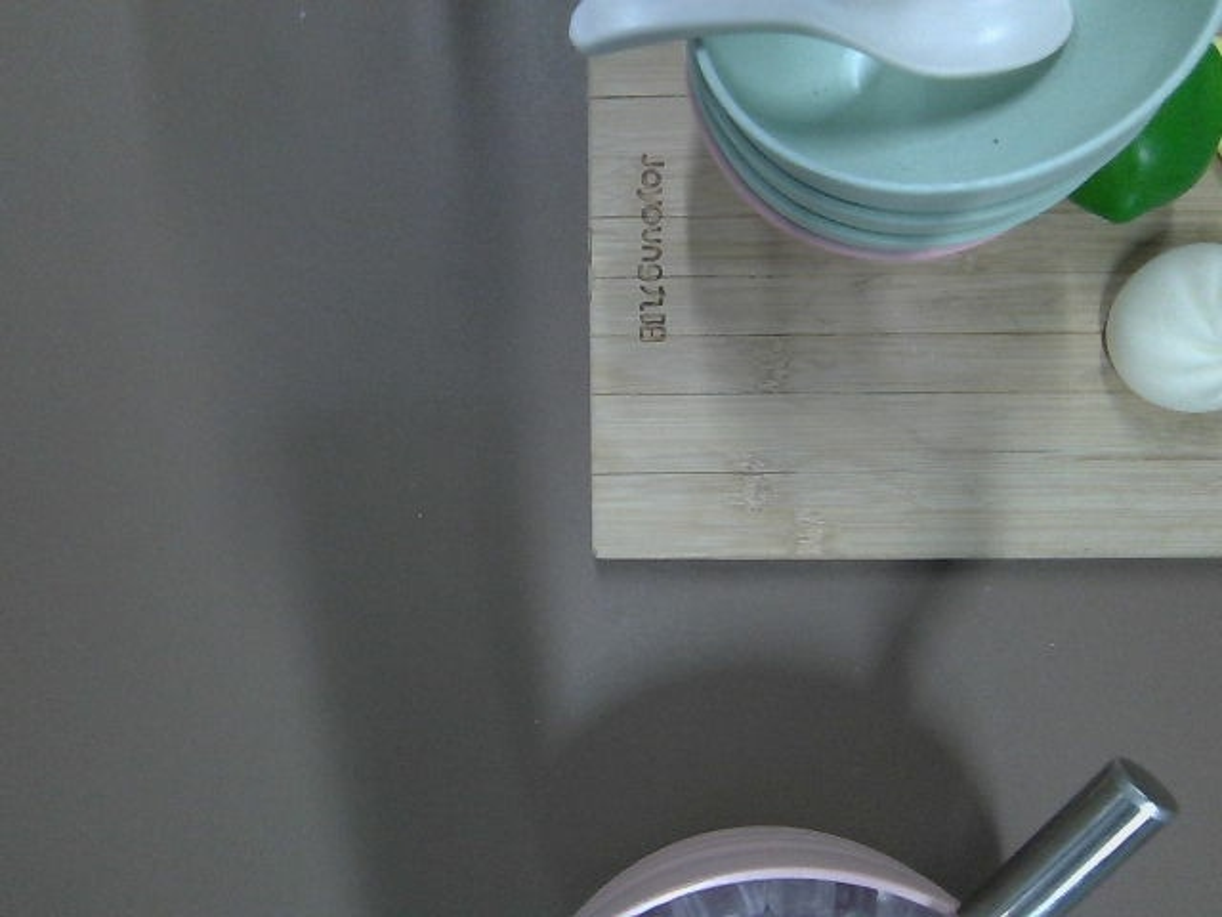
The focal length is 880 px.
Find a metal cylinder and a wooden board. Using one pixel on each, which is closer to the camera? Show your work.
Metal cylinder: pixel (1121, 807), depth ~ 22.7 cm
Wooden board: pixel (808, 402), depth ~ 33.9 cm
Compare the depths: 22.7 < 33.9
Closer: metal cylinder
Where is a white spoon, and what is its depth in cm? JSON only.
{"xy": [923, 37], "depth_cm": 26.2}
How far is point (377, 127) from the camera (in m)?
0.351
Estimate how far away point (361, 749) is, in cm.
36.5
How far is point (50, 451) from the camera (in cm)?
36.4
